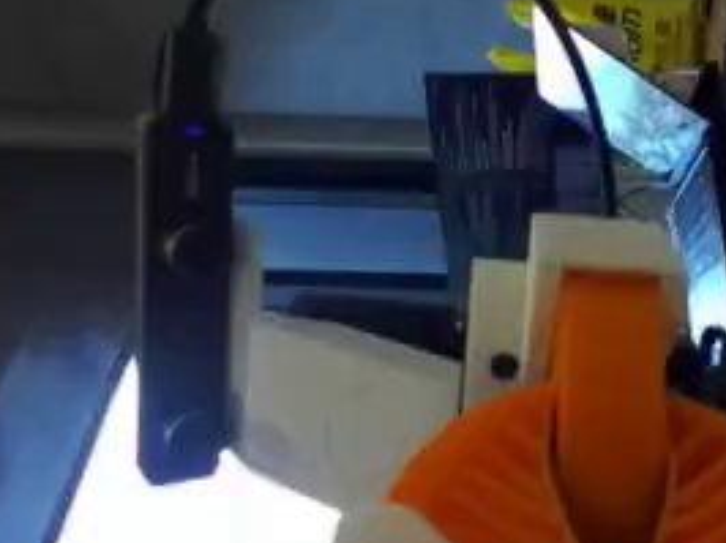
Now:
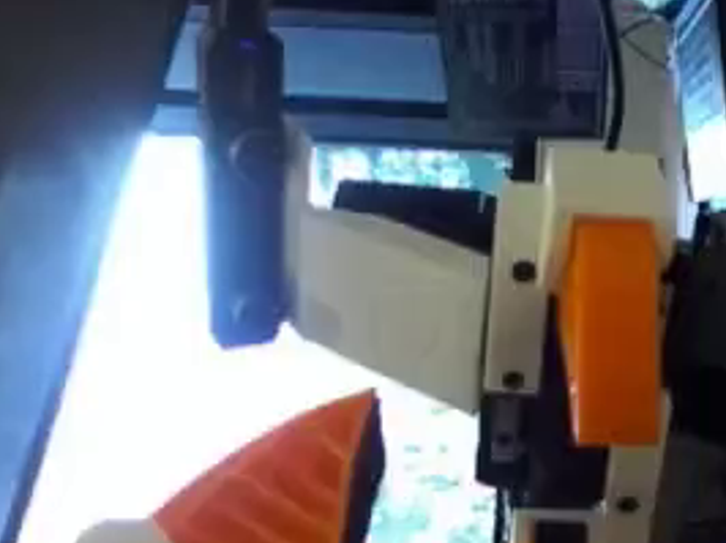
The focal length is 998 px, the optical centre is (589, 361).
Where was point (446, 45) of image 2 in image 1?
[446, 219]
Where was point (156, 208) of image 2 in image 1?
hidden
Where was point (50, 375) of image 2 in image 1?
out of view
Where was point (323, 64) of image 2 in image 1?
[320, 238]
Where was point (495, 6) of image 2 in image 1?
[494, 176]
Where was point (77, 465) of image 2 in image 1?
out of view
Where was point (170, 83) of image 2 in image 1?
hidden
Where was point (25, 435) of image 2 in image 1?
out of view
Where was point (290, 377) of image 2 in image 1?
out of view
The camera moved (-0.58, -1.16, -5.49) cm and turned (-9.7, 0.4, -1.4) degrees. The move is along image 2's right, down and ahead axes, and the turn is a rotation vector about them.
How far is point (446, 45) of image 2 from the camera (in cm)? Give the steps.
Same point in image 1: (446, 219)
Lens distortion: small
With the camera's turn undone = (446, 219) rotated by (9.7, -0.4, 1.4) degrees = (439, 37)
Shift in y = 37 - 45 = -8 px, too small to triangulate
Estimated depth ≈ 215.2 cm
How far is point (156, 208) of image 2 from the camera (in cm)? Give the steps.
Same point in image 1: hidden, so can't triangulate
Estimated depth ≈ 294.8 cm
